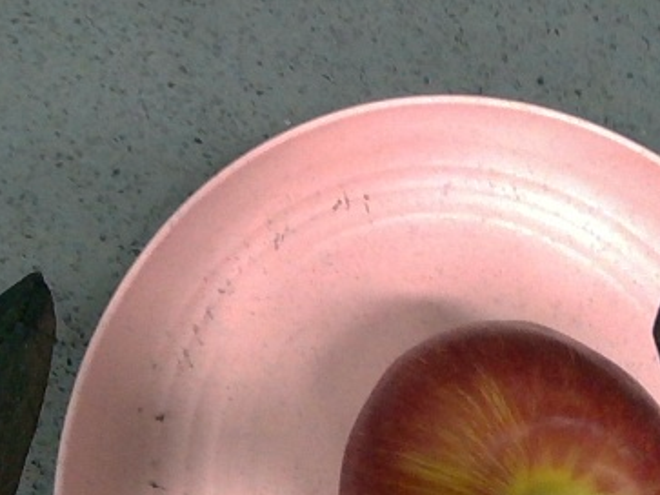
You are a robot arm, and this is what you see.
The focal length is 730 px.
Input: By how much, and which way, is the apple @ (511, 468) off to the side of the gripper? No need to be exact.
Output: right 4cm
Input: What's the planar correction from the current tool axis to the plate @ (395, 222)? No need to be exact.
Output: right 3cm, then down 6cm
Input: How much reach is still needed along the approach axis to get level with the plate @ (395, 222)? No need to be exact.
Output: approximately 11cm
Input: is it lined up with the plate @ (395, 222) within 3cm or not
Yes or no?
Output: no
